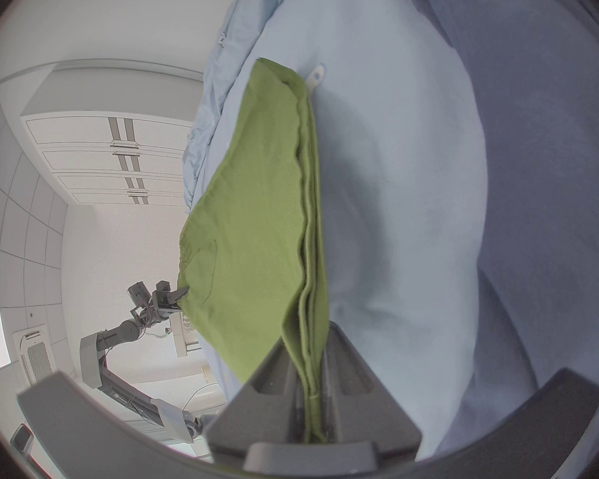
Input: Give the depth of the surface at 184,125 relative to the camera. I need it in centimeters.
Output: Roughly 101.9 cm from the viewpoint.
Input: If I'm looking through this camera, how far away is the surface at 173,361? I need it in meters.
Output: 2.573 m or so.
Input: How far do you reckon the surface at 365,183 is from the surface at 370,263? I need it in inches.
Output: roughly 1.7 in
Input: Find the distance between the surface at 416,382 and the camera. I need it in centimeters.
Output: That's 6.4 cm.
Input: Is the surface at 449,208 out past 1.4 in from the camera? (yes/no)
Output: Yes
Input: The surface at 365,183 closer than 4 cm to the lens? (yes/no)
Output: No
